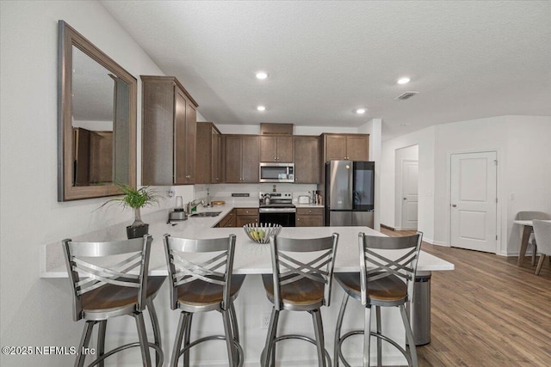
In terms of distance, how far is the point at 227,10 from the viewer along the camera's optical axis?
68.6 inches

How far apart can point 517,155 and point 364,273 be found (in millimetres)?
5214

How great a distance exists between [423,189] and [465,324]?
12.7 feet

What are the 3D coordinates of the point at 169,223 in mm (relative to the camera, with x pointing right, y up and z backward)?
(-1229, -458, -2803)

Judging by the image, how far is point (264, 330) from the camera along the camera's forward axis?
70.6 inches

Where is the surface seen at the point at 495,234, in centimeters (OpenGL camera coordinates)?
(420, -97, -463)

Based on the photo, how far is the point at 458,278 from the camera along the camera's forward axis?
11.4 ft

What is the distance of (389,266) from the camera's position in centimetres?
141

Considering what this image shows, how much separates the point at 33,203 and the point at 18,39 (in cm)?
80

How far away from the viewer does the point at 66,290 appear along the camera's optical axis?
1458 mm

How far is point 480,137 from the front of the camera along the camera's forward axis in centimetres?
479

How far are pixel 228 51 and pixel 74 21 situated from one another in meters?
1.16

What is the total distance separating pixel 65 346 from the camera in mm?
1466

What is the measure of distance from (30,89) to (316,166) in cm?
440

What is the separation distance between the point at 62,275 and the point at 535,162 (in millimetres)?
6884

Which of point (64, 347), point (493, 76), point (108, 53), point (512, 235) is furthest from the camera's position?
point (512, 235)

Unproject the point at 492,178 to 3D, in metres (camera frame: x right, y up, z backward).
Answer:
(4.17, 0.10, -4.68)

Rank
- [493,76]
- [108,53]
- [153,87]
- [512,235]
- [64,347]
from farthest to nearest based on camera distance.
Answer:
[512,235] > [493,76] > [153,87] > [108,53] > [64,347]

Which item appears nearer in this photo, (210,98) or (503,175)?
(210,98)

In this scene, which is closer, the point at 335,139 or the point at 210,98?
the point at 210,98

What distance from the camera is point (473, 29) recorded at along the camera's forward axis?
6.36 feet

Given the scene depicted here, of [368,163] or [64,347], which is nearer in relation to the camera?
[64,347]

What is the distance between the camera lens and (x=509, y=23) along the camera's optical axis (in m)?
1.87
